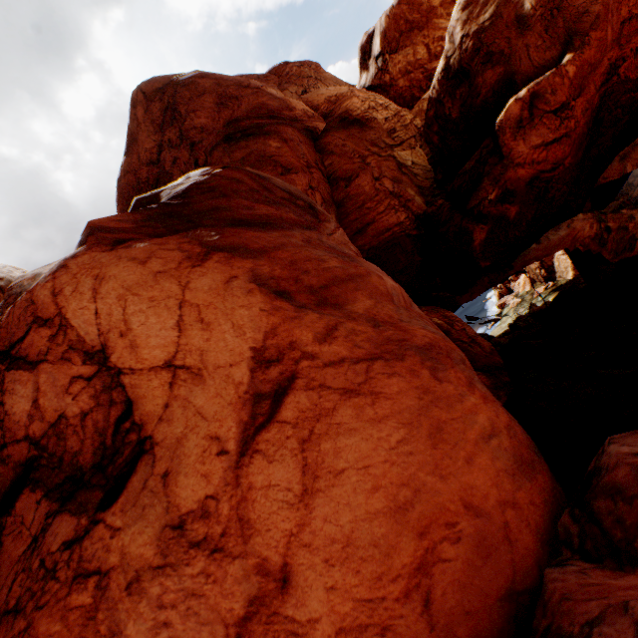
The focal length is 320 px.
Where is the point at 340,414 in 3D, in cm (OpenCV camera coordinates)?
(46, 203, 679)

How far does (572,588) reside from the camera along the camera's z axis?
208 inches

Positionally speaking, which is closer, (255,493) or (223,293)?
(255,493)

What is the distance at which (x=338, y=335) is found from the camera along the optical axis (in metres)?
7.80

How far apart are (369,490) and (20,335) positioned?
8.99 metres

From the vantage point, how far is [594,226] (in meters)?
17.5

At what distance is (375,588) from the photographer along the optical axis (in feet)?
17.9

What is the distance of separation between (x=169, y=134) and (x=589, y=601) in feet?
98.4

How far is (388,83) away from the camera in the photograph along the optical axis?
30.8 meters

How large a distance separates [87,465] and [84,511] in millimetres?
968

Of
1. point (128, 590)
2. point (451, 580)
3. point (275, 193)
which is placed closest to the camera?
point (128, 590)

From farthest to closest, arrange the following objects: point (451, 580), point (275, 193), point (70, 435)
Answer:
point (275, 193) > point (70, 435) > point (451, 580)

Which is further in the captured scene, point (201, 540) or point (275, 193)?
point (275, 193)

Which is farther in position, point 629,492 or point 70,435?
point 70,435

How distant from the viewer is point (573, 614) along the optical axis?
15.1 ft

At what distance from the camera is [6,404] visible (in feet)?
24.6

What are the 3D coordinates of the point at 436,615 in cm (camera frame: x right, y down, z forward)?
(201, 509, 548)

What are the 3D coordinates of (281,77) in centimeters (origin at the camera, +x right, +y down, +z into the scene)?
(-365, -2363, 3119)

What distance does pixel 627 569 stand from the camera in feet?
17.9

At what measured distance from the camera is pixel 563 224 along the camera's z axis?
61.0ft

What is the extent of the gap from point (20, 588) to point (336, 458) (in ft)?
20.1

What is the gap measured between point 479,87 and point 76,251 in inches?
777

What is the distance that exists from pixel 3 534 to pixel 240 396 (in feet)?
19.3
